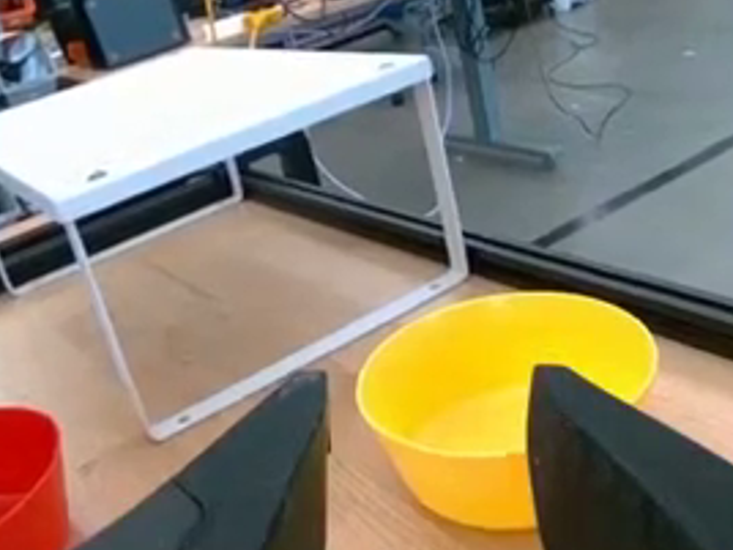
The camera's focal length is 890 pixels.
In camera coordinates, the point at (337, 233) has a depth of 66.1 centimeters.
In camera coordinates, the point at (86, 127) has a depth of 52.7 centimeters.
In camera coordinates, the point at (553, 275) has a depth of 48.8 centimeters.
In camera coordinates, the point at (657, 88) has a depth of 358.4 centimeters.
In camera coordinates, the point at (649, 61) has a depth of 390.1 centimeters.
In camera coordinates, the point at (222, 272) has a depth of 64.5 centimeters.
